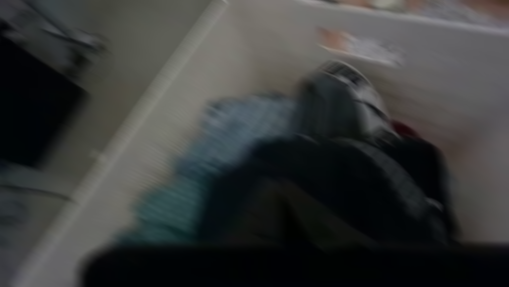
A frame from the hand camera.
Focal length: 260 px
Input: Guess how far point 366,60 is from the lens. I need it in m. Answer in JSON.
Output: {"result_m": 0.26}
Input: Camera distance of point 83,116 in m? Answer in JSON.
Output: {"result_m": 1.69}
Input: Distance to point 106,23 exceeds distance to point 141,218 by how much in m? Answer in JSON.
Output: {"result_m": 1.83}
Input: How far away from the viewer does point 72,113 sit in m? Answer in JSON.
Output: {"result_m": 1.70}
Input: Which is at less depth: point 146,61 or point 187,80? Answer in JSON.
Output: {"result": "point 187,80"}
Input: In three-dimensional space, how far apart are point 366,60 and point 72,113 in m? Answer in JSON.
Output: {"result_m": 1.97}
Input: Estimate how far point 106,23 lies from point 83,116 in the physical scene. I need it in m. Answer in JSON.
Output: {"result_m": 0.89}
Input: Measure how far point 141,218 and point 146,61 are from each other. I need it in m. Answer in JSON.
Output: {"result_m": 1.78}
